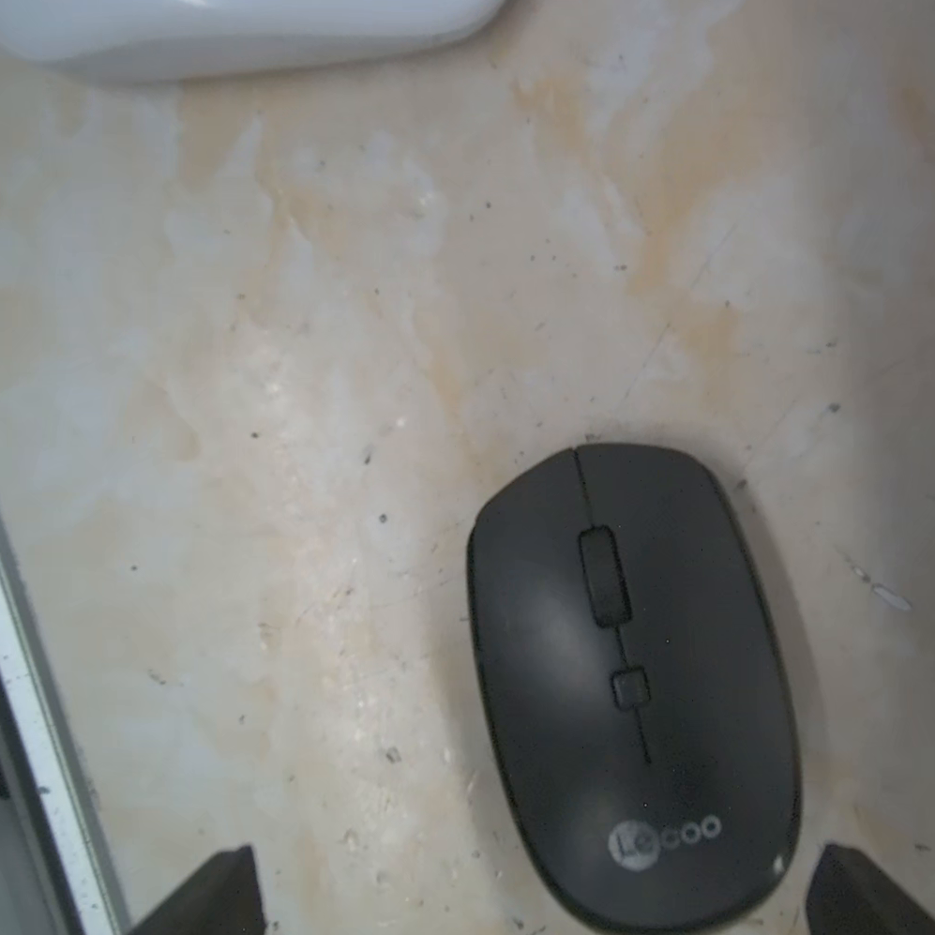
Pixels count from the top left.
Input: Would someone who claims the matte black mouse lies left of the image centre be mistaken? Answer in JSON.
Output: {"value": "yes"}
Input: To drag the matte black mouse away from the centre of the photo, which way should it be pulled, right or left? Answer in JSON.
Output: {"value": "right"}
